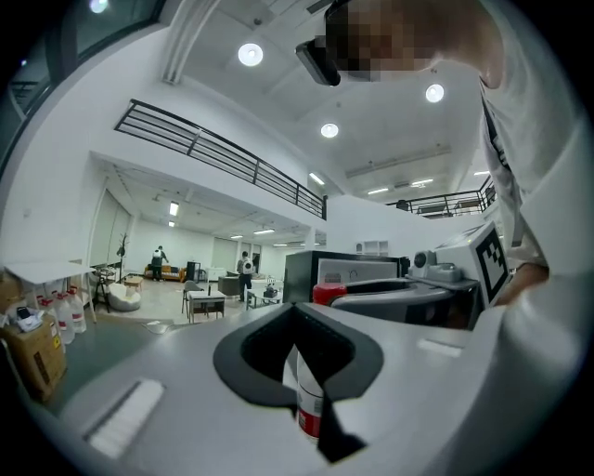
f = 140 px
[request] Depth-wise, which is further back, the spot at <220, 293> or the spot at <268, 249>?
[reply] It's the spot at <268, 249>.
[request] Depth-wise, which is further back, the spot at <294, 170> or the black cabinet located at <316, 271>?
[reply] It's the spot at <294, 170>.
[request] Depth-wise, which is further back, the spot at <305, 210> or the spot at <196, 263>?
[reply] It's the spot at <196, 263>.
